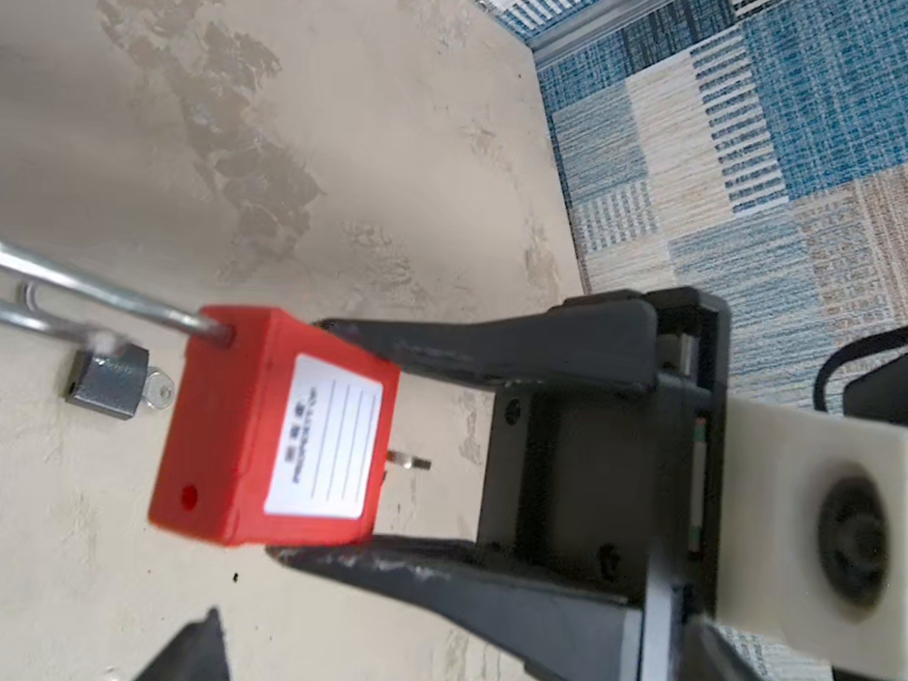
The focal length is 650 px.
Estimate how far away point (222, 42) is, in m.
0.413
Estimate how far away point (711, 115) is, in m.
0.799
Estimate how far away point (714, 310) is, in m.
0.169
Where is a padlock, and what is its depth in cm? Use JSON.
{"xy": [270, 468], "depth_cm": 11.4}
